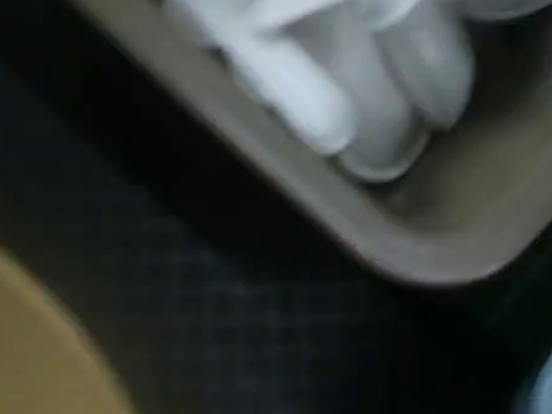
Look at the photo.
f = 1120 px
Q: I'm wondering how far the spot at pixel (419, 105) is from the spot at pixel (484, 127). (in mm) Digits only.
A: 21
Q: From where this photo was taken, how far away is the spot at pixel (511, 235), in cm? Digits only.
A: 29.5
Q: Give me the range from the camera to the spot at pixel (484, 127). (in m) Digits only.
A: 0.336
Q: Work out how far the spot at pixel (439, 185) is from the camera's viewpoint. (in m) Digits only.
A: 0.326
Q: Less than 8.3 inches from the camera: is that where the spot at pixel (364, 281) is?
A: No.
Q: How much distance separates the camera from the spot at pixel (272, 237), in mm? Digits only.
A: 365
